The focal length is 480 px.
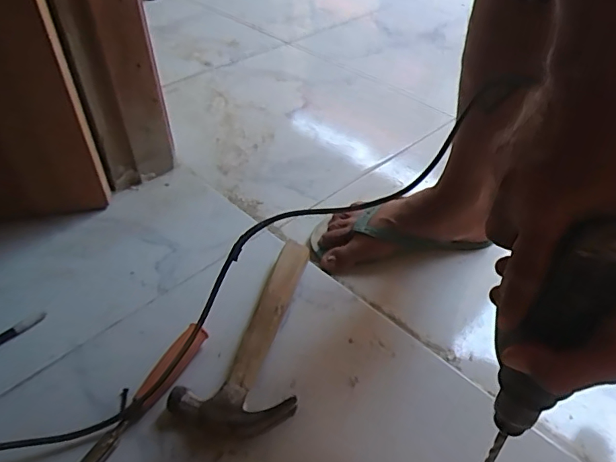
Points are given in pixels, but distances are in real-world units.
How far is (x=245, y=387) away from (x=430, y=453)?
0.195 m

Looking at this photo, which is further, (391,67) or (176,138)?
(391,67)

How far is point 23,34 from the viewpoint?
0.597 meters

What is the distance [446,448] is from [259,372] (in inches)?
8.04

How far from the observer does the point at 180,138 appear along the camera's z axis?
2.719ft

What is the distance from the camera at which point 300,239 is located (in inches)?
27.51

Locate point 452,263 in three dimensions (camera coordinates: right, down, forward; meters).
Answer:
(0.202, 0.045, 0.669)

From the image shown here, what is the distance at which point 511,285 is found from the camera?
1.024 ft

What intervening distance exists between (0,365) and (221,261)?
0.899ft

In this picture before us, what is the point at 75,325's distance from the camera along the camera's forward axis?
579mm

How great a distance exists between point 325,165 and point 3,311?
51.5 centimetres

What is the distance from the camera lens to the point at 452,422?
1.632 feet

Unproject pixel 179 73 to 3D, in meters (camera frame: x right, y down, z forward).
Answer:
(-0.309, -0.379, 1.162)

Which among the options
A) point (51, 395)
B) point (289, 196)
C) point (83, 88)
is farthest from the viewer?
point (289, 196)

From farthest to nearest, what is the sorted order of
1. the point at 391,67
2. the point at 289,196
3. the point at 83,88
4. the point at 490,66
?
the point at 391,67 > the point at 289,196 > the point at 83,88 > the point at 490,66

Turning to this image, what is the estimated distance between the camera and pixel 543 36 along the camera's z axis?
422mm

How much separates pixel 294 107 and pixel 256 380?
23.58 inches

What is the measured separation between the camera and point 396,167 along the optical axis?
840 millimetres

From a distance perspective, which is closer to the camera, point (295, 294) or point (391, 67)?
point (295, 294)

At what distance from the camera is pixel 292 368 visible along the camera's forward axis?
0.531 metres

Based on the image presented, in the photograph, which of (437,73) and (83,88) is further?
(437,73)

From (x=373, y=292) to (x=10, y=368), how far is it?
43.6 centimetres

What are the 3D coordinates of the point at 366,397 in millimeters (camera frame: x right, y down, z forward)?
(63, 179, 520)
